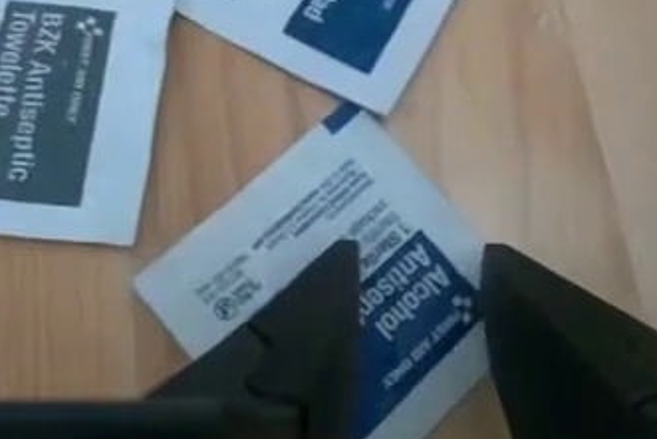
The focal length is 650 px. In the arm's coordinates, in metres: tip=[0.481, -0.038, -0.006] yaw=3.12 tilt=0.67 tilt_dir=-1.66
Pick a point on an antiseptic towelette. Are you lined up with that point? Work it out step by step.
Antiseptic towelette: pixel (2, 96)
Going straight down, the gripper lands at: (424, 269)
Gap right in the picture ≈ -0.076 m
Gap up in the picture ≈ 0.029 m
Picture right, in the arm's axes = (cos(yaw), sin(yaw)) = (cos(3.12), sin(3.12)) = (-1.000, 0.022)
Picture up, in the arm's axes = (-sin(yaw), cos(yaw)) = (-0.022, -1.000)
Move = gap right × picture right + gap up × picture up = -0.076 × (-1.000, 0.022) + 0.029 × (-0.022, -1.000) = (0.075, -0.031) m
New position = tip + move = (0.481, -0.038) + (0.075, -0.031) = (0.556, -0.069) m
Distance to move = √(0.075² + (-0.031)²) = 0.081 m
Lined up (within 0.02 m)? 0.081 ≥ 0.02, so no
